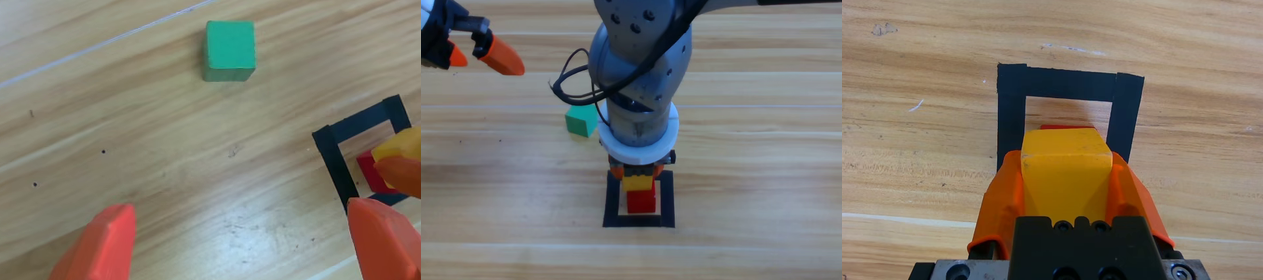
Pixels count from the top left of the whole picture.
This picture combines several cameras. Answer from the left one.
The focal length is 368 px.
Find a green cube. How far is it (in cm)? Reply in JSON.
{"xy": [230, 49], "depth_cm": 30.6}
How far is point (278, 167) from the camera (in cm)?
35.7
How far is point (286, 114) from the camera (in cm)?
35.6
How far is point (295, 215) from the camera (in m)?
0.361
